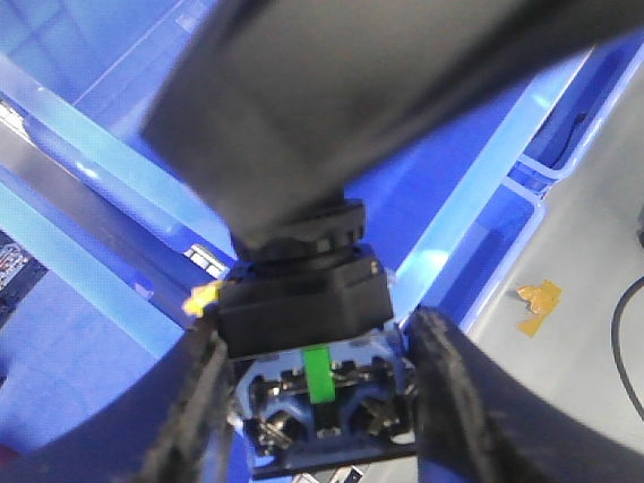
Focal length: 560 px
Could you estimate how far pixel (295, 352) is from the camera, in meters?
0.111 m

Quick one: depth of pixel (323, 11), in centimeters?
8.4 cm

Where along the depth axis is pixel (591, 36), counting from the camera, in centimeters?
6.9 cm

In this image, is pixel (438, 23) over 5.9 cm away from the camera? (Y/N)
Y

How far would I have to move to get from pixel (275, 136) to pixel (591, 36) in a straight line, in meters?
0.053 m

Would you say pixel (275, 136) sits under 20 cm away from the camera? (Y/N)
Y

